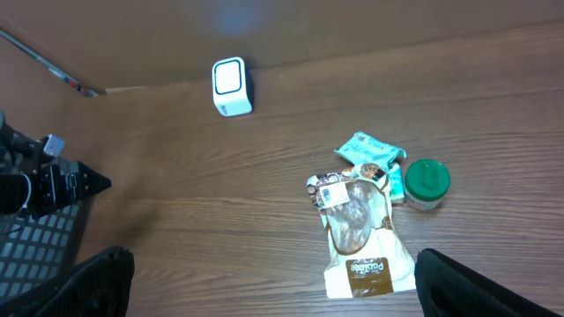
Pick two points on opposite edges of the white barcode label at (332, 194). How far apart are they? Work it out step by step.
True size ≈ 4.8 cm
Edges: (321, 198), (347, 191)
Size in the image = √((347 - 321)² + (198 - 191)²) = 27 px
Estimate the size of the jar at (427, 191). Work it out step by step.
True size ≈ 8.8 cm
Edges: (427, 158), (427, 210)
Size in the image = 210 - 158 = 52 px
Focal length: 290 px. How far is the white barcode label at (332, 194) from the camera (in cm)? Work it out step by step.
Distance = focal length × true size / size in the image = 290 × 4.8 / 27 = 51.6 cm
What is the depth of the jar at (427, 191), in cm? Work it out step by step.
Distance = focal length × true size / size in the image = 290 × 8.8 / 52 = 49.1 cm
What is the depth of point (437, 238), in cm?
48.6
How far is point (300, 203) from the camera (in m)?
0.592
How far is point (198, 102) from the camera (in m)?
0.819
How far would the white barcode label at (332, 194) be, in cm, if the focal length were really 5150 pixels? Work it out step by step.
Distance = focal length × true size / size in the image = 5150 × 4.8 / 27 = 915.6 cm
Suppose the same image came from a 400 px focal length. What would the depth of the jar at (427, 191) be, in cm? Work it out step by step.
Distance = focal length × true size / size in the image = 400 × 8.8 / 52 = 67.7 cm
